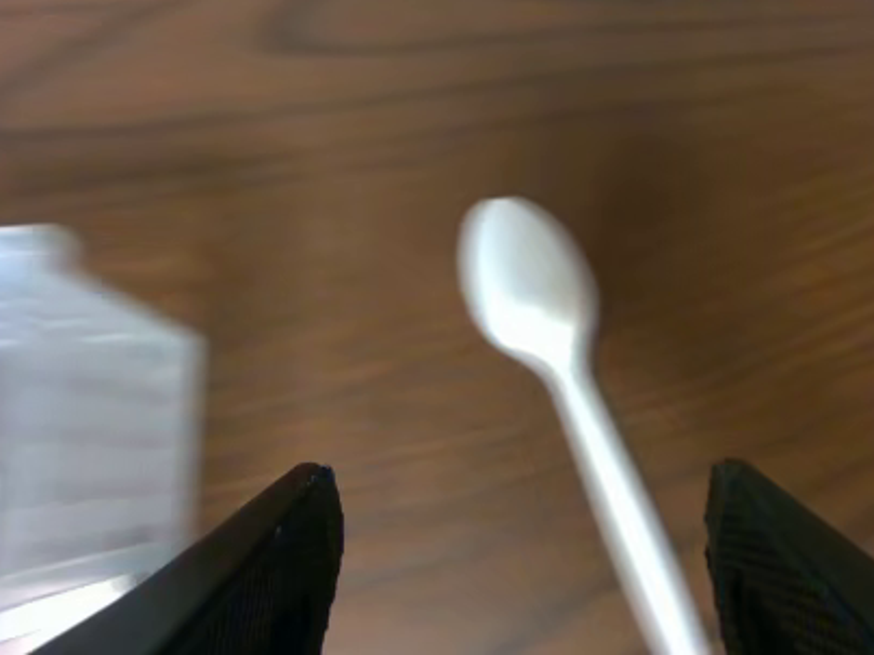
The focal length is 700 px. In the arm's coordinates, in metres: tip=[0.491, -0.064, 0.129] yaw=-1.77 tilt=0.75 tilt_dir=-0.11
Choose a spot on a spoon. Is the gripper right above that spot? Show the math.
Spoon: at (528, 288)
Spot straight below the gripper: (544, 505)
Error right in the picture ≈ -0.005 m
Error up in the picture ≈ 0.070 m
Picture right, in the arm's axes = (cos(yaw), sin(yaw)) = (cos(-1.77), sin(-1.77)) = (-0.198, -0.980)
Picture up, in the arm's axes = (-sin(yaw), cos(yaw)) = (0.980, -0.198)
Move = error right × picture right + error up × picture up = -0.005 × (-0.198, -0.980) + 0.070 × (0.980, -0.198) = (0.070, -0.009) m
Target = tip + move = (0.491, -0.064) + (0.070, -0.009) = (0.561, -0.073) m
Length of the move = √(0.070² + (-0.009)²) = 0.071 m
Lined up (within 0.02 m)? 0.071 ≥ 0.02, so no
